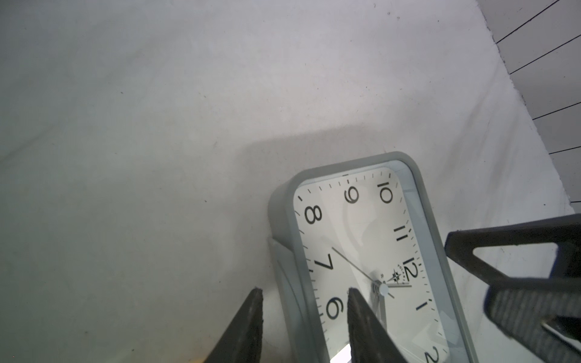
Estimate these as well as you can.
Checking: how far is the surface at column 207, row 60 from my camera right now? Reply in plain English.
The range from the camera to the surface at column 207, row 60 is 135 millimetres.
Could you estimate how far the surface at column 464, row 209 is from the camera? Reply in plain English.
Seen from the camera, the surface at column 464, row 209 lies at a depth of 202 millimetres.
How much distance lies between the surface at column 178, row 116 and the surface at column 464, row 209, point to point? Reply in plain English.
The surface at column 464, row 209 lies at a distance from the surface at column 178, row 116 of about 257 millimetres.
Tell me the distance from the viewpoint to the surface at column 178, row 116. Reply in plain English.
The depth of the surface at column 178, row 116 is 123 millimetres.
Estimate, in the real 3D scene, the distance from the surface at column 293, row 83 to the surface at column 421, row 255. Reply in plain English.
The segment joining the surface at column 293, row 83 and the surface at column 421, row 255 has a length of 143 millimetres.
Of the surface at column 330, row 263 and the surface at column 293, row 83, which has the smaller depth? Reply in plain English.
Of the surface at column 330, row 263 and the surface at column 293, row 83, the lower depth value goes to the surface at column 330, row 263.
